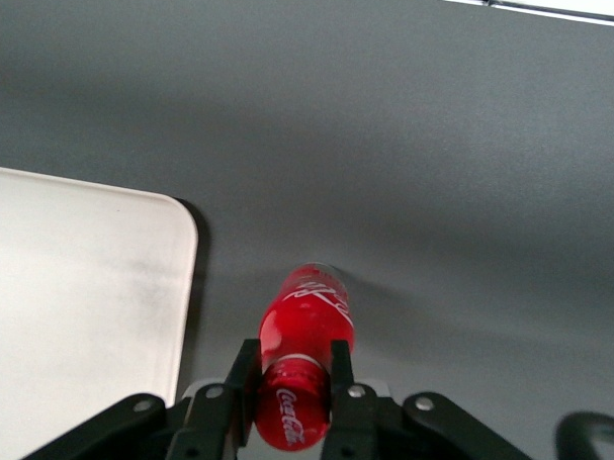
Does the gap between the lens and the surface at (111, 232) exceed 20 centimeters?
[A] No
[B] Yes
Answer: [B]
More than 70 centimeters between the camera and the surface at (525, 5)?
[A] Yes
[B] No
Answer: [B]
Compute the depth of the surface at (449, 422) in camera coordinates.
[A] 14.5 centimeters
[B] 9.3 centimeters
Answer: [B]
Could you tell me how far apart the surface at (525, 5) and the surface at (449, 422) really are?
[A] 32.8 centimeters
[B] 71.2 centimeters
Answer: [A]
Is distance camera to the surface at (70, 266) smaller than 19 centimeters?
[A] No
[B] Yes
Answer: [A]
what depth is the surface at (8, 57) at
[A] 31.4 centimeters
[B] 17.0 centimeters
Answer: [A]
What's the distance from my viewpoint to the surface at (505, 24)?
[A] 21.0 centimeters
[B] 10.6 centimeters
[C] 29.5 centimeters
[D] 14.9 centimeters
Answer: [C]
